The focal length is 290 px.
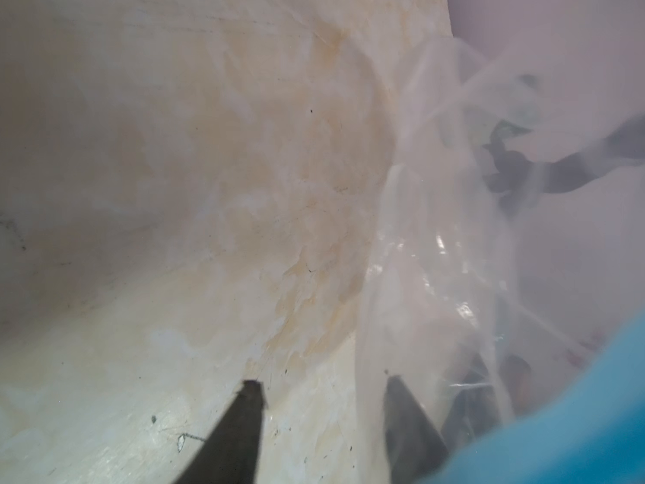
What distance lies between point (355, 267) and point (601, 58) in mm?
474

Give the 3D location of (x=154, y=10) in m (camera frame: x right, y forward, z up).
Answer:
(-0.087, 0.146, 0.113)

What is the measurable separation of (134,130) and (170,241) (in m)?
0.053

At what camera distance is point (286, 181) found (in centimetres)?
20.8

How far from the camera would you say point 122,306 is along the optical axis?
13.7cm

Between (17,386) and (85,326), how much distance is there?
2.7cm

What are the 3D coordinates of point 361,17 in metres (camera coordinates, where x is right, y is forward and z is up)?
(0.038, 0.276, 0.205)

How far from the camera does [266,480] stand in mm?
194

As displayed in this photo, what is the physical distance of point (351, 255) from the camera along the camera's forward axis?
0.261 metres

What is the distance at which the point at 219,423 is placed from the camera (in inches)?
2.92

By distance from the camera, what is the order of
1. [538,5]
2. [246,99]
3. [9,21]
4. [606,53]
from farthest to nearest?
[538,5] > [606,53] > [246,99] > [9,21]

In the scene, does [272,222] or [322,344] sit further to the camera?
[322,344]

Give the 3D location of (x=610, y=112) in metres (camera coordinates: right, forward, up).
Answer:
(0.420, 0.420, 0.178)

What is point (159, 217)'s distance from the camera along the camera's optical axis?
14.8cm

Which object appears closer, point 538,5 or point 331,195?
point 331,195

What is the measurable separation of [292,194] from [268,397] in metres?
0.131

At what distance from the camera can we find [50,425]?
0.392 feet

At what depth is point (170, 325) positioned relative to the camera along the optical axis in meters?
0.152

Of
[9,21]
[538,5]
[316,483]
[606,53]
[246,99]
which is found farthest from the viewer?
[538,5]

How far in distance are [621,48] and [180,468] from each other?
0.650 metres

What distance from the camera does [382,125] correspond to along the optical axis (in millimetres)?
300

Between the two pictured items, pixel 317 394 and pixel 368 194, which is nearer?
pixel 317 394

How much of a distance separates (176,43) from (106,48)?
35mm
